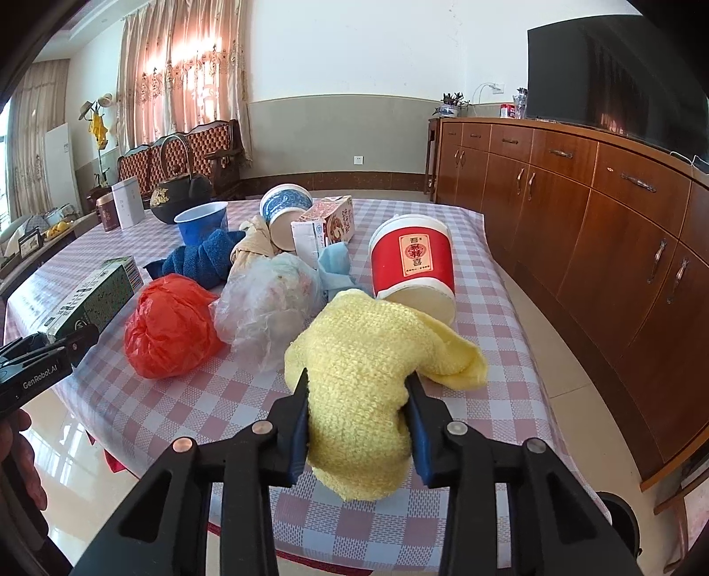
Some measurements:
I'd like to know which is nearer the camera: the point at <426, 236> or the point at <393, 166>.
A. the point at <393, 166> B. the point at <426, 236>
B. the point at <426, 236>
What distance separates the point at <184, 156> from the camera?
A. 391.5 centimetres B. 195.8 centimetres
B. 195.8 centimetres
Could you estimate how far the point at <180, 286> is from the camera?
A. 16.4 centimetres B. 27.2 centimetres
A. 16.4 centimetres
How far from the camera would you say the point at <259, 186> is?
A. 243.1 centimetres B. 416.4 centimetres
A. 243.1 centimetres
Tell me the distance from the viewpoint to the point at <481, 321>.
A. 20.3 centimetres B. 11.9 centimetres
A. 20.3 centimetres
does the point at <207, 427> sit further than 6.5 centimetres away from the lens
A. Yes B. No
A. Yes
Estimate the distance that separates the point at <184, 156> and the point at <180, 286>.
A. 278.6 centimetres B. 1418.4 centimetres C. 824.5 centimetres D. 479.2 centimetres
A. 278.6 centimetres
